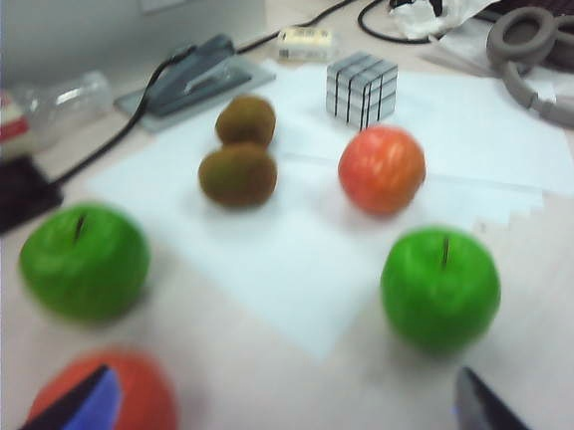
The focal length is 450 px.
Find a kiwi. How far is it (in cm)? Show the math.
Position in the image: (237, 175)
Endpoints: (200, 180), (276, 170)
Apparent size = sqrt((276 - 200)^2 + (180 - 170)^2) = 77 px
Actual size ≈ 6.7 cm
Distance from the camera = focal length * actual size / apparent size = 450 * 6.7 / 77 = 39.2 cm
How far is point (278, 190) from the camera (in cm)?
44.0
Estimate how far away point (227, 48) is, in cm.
54.7
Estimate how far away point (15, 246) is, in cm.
38.9
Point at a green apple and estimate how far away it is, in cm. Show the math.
Position in the image: (85, 260)
Endpoints: (44, 223), (131, 303)
Apparent size = sqrt((131 - 44)^2 + (303 - 223)^2) = 118 px
Actual size ≈ 8.1 cm
Distance from the camera = focal length * actual size / apparent size = 450 * 8.1 / 118 = 30.9 cm
